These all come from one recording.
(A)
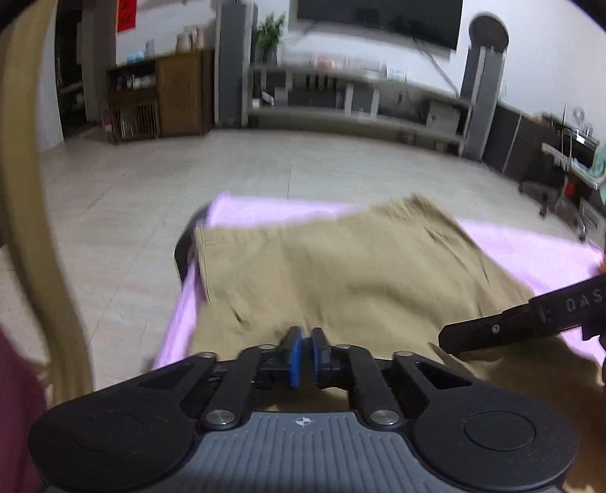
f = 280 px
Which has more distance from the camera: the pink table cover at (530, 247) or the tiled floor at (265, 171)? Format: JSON {"value": "tiled floor"}
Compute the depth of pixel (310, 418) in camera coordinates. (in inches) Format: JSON {"value_in": 2.4}
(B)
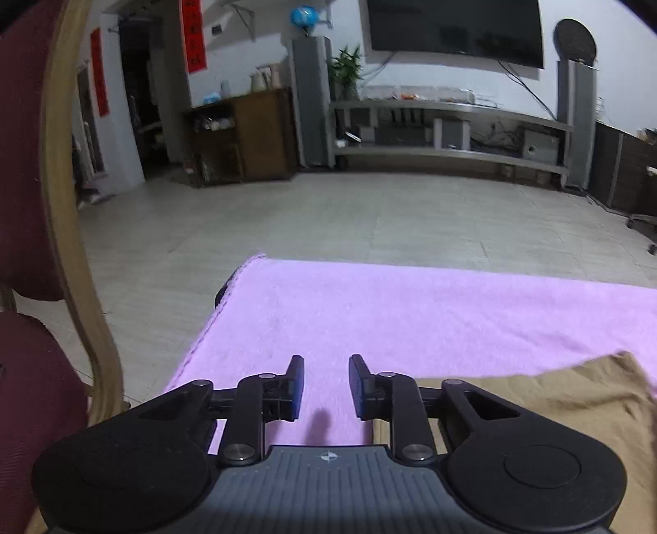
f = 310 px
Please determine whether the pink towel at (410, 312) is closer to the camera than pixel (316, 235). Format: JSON {"value": true}
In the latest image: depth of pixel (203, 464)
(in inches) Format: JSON {"value_in": 2.1}
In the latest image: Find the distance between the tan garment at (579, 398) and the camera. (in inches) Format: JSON {"value_in": 6.0}
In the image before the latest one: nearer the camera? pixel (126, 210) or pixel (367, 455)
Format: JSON {"value": "pixel (367, 455)"}
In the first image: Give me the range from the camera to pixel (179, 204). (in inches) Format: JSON {"value_in": 40.2}
